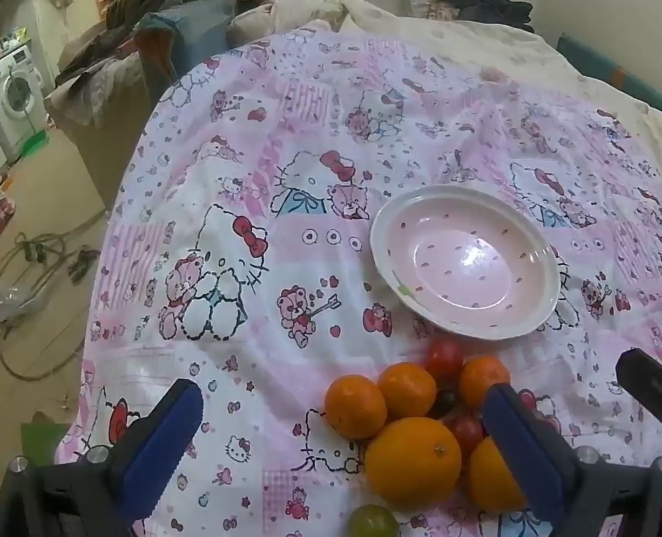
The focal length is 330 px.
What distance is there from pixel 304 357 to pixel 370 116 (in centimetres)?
39.5

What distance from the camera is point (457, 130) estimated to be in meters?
0.46

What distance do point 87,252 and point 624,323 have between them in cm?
135.6

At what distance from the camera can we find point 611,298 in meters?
0.29

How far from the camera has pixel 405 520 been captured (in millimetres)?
167

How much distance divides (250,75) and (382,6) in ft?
4.05

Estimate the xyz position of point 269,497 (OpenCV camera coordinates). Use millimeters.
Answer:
(-40, 142, 170)

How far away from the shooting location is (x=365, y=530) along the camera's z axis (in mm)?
154

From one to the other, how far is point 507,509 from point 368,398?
0.12m

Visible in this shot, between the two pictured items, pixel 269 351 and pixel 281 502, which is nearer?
pixel 281 502

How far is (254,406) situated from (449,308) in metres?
0.19

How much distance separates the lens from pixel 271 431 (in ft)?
0.66

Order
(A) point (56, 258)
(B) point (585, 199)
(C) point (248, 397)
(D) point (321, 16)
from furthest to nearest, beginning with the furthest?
(A) point (56, 258), (D) point (321, 16), (B) point (585, 199), (C) point (248, 397)

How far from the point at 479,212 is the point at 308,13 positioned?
2.639 ft

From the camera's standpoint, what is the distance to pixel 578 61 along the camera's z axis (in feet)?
3.02

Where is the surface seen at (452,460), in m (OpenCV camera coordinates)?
(0.074, 0.116, 0.168)

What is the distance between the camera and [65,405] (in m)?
0.62

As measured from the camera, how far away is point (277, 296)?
27.2cm

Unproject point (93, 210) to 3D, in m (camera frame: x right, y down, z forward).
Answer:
(-0.925, -0.240, 1.041)

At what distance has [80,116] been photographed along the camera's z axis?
529 mm

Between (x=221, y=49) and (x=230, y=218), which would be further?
(x=221, y=49)

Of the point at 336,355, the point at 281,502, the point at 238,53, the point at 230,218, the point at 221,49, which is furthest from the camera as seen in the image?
the point at 221,49

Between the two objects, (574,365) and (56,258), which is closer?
(574,365)
